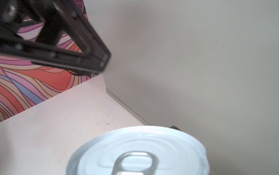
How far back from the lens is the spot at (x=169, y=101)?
About 28.1 cm.

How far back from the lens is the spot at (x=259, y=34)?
About 13.5 cm.

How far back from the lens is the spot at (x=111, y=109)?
About 48.2 cm.

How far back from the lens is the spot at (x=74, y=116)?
About 47.0 cm.

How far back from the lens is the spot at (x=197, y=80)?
About 20.7 cm.

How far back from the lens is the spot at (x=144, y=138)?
About 9.3 cm.

